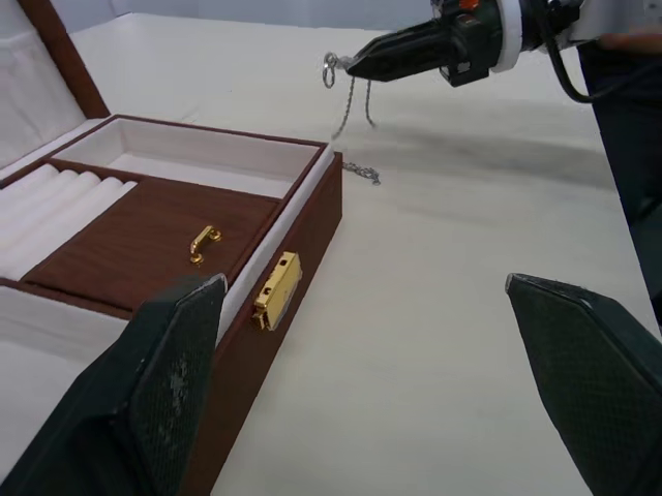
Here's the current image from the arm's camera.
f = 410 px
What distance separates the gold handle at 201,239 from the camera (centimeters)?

16.4

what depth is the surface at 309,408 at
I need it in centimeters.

17.5

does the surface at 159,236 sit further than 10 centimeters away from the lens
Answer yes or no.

Yes.

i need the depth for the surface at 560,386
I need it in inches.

3.1

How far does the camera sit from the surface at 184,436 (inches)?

2.9

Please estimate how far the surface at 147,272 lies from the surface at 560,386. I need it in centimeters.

14.0

